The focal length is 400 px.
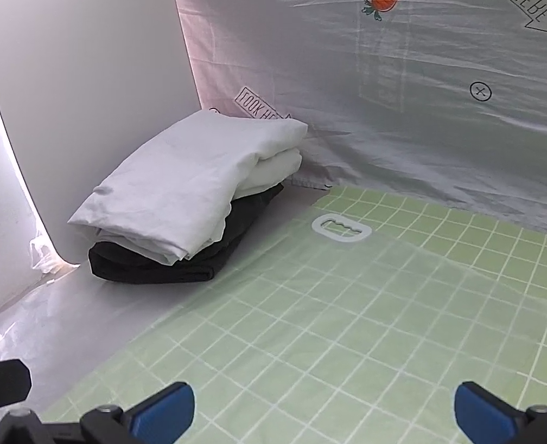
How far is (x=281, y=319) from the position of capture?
0.439 metres

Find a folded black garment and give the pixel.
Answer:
[157, 264]

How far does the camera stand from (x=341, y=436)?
293 millimetres

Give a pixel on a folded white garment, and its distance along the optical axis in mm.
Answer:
(189,183), 515 mm

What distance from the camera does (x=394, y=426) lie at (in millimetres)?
287

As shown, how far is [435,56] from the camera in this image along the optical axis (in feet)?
1.570

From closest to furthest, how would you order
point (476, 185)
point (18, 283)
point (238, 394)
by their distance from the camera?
1. point (238, 394)
2. point (476, 185)
3. point (18, 283)

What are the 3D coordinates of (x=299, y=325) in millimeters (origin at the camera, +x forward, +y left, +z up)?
(422, -27, -110)

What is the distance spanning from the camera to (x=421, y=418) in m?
0.286

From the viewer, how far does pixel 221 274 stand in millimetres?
543

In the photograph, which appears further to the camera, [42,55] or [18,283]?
[18,283]

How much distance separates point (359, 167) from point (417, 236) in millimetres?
190

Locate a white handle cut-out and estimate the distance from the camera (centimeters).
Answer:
(341, 229), 57.9 centimeters

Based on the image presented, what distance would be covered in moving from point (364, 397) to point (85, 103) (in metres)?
0.632

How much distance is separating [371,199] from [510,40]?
33.4 cm

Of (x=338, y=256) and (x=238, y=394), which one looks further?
(x=338, y=256)

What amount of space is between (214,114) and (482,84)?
0.463m

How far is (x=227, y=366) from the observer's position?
15.43 inches

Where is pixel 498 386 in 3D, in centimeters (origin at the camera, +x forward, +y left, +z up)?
(29.0, -19.5, -14.0)

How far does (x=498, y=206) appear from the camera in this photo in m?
0.519
